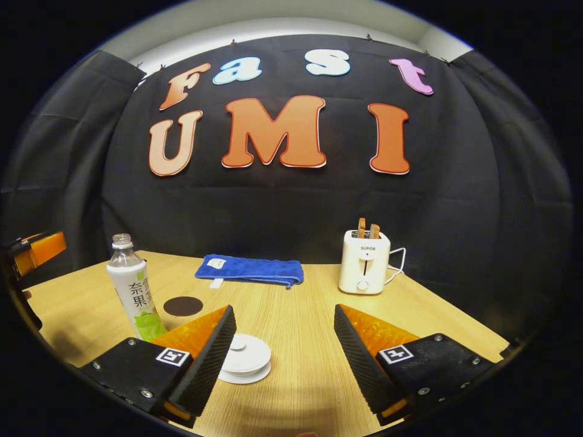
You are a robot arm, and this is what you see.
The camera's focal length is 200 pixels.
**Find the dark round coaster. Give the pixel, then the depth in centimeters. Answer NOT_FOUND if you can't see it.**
<183, 306>, 34 centimeters

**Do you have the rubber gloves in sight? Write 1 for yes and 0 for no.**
0

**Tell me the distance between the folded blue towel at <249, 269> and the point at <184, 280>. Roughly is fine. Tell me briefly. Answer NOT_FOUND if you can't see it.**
About 21 centimeters, straight-line.

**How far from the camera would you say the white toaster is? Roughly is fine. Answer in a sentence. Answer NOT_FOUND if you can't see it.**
That's 43 centimeters.

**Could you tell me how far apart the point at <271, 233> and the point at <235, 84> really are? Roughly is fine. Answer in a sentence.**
It's about 72 centimeters.

